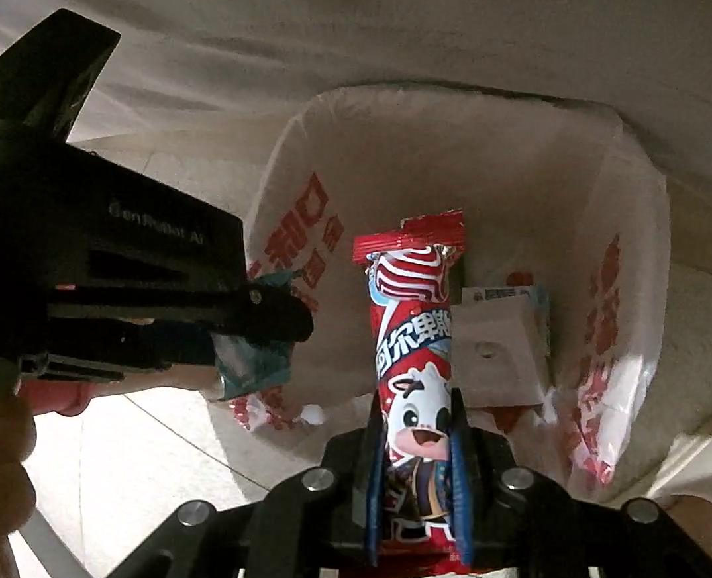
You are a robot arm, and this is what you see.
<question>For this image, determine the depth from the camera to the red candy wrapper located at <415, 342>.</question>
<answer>Around 111 millimetres.</answer>
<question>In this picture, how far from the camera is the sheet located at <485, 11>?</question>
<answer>Around 127 millimetres.</answer>
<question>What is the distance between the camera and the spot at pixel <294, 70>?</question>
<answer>Around 213 millimetres.</answer>
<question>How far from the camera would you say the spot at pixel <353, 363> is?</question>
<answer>Around 318 millimetres.</answer>
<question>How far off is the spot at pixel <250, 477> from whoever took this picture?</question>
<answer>Around 464 millimetres.</answer>
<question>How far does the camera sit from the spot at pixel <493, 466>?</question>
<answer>Around 78 millimetres.</answer>
